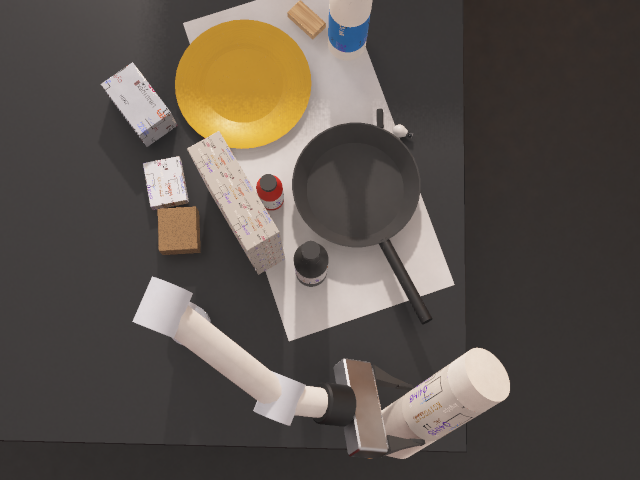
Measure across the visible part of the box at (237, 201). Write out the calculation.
Actual span ≈ 6.0 cm
Edges: (222, 211), (255, 192)
Apparent span = √((255 − 222)² + (211 − 192)²) = 38 px
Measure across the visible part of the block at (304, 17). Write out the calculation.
Actual span ≈ 7.4 cm
Edges: (293, 7), (320, 32)
Apparent span = √((320 − 293)² + (32 − 7)²) = 37 px
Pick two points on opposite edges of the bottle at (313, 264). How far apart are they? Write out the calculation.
Actual span ≈ 5.6 cm
Edges: (294, 264), (327, 264)
Apparent span = 327 − 294 = 33 px
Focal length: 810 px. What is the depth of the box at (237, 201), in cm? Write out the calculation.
Distance = focal length × actual span ÷ apparent span = 810 × 6.0 ÷ 38 = 127.9 cm
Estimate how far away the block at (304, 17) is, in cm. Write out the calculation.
Distance = focal length × actual span ÷ apparent span = 810 × 7.4 ÷ 37 = 162.0 cm
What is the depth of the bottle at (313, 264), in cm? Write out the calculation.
Distance = focal length × actual span ÷ apparent span = 810 × 5.6 ÷ 33 = 137.5 cm
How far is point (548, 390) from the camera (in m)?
2.240
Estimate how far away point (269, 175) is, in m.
1.437
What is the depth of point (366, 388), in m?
1.262
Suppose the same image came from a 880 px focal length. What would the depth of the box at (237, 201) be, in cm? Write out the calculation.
Distance = focal length × actual span ÷ apparent span = 880 × 6.0 ÷ 38 = 138.9 cm
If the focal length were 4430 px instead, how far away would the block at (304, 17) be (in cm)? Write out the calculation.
Distance = focal length × actual span ÷ apparent span = 4430 × 7.4 ÷ 37 = 886.0 cm
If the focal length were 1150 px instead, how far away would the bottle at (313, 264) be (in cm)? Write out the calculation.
Distance = focal length × actual span ÷ apparent span = 1150 × 5.6 ÷ 33 = 195.2 cm
